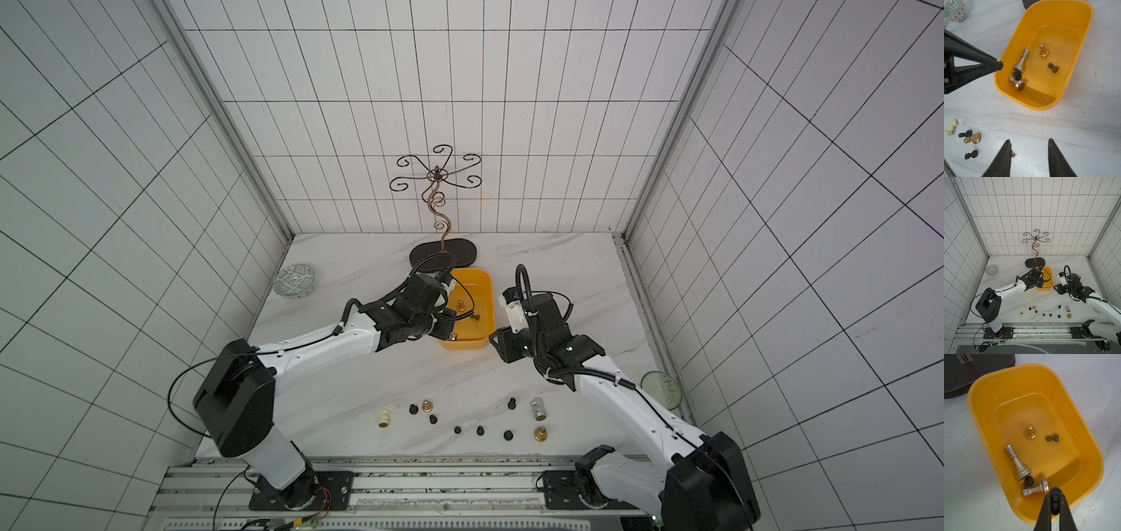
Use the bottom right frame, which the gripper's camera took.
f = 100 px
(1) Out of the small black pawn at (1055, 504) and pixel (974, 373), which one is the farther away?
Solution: pixel (974, 373)
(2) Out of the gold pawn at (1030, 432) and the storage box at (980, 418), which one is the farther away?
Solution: gold pawn
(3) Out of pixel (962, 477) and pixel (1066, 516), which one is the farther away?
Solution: pixel (962, 477)
